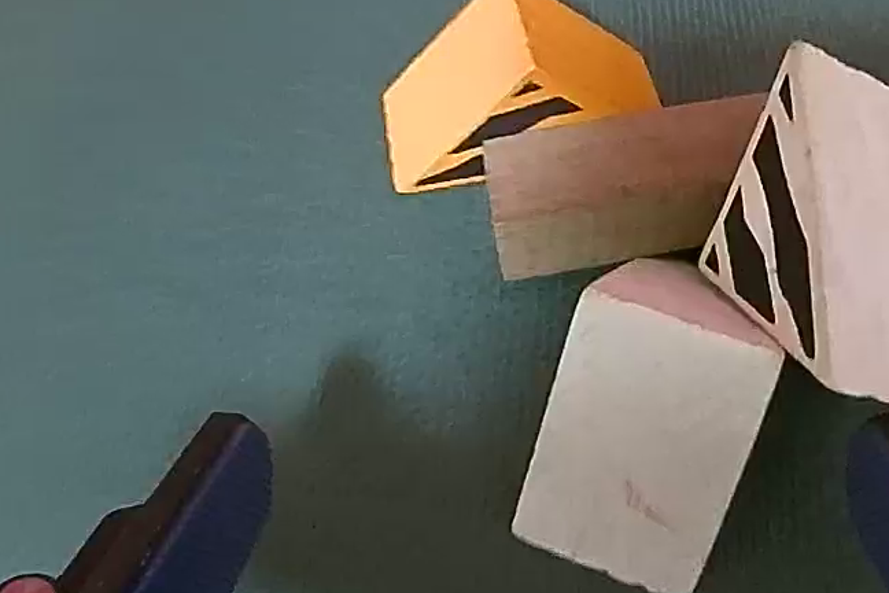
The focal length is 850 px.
### I'm about to grab the white wooden block located at (663, 386). How wide is it? Roughly is fine. Tell me briefly.
For the white wooden block located at (663, 386), the width is 29 mm.

### What depth does the camera see the white wooden block located at (663, 386) at? Roughly is fine. Tell me briefly.
In camera coordinates, the white wooden block located at (663, 386) has a depth of 112 mm.

